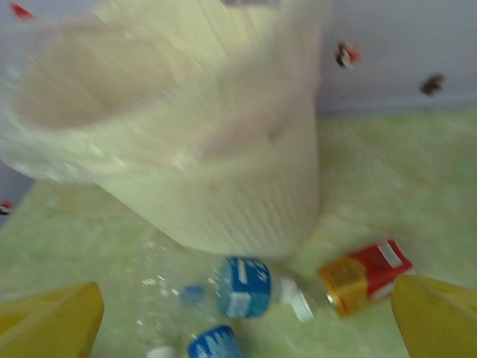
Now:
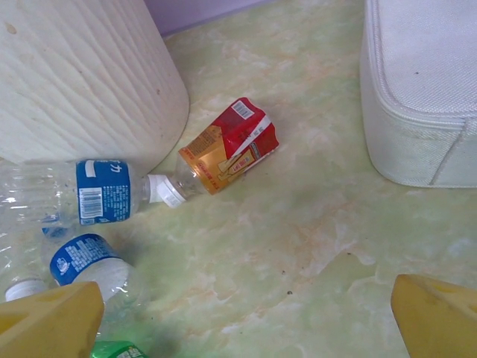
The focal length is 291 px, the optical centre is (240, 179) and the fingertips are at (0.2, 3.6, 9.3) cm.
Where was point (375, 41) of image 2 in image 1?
out of view
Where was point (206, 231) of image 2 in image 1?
[324, 350]
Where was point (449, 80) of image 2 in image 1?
out of view
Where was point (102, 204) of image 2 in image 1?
[247, 309]
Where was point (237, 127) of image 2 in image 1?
[383, 273]
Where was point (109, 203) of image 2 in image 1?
[252, 308]
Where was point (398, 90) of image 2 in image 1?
out of view
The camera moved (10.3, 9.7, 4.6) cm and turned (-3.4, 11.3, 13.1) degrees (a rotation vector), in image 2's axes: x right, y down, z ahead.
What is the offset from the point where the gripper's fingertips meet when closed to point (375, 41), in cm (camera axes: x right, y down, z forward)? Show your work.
Same point in image 1: out of view, so can't triangulate
Estimated depth ≈ 24.3 cm
Right of the camera ≈ 11.4 cm
Down from the camera ≈ -11.7 cm
From the fingertips = (right, down, depth) - fingertips = (11.4, -11.7, 24.3) - (0.2, 3.6, 9.3) = (11.2, -15.3, 15.0) cm
Between the fingers? no
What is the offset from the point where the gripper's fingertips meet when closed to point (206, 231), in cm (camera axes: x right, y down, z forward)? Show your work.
Same point in image 1: (324, 350)
Lens distortion: small
Without the rotation = (324, 350) rotated by (3.4, -11.3, -13.1) degrees = (295, 305)
Disparity in x = 295 - 206 = 89 px
Pixels from centre = 295 - 240 = 55 px
Depth = (focal length × move right - pixels from centre × move ahead) / disparity = (291 × 10.3 - 55 × 4.6) / 89 = (2997.3 - 253) / 89 = 2744.3 / 89 = 30.8 cm
Right of the camera = (x - centre x) × depth / focal length = (206 - 240) × 30.8 / 291 = -3.6 cm
Down from the camera = (y - centre y) × depth / focal length = (231 - 179) × 30.8 / 291 = 5.5 cm
From the fingertips = (right, down, depth) - fingertips = (-3.6, 5.5, 30.8) - (0.2, 3.6, 9.3) = (-3.8, 1.9, 21.5) cm
Between the fingers? no
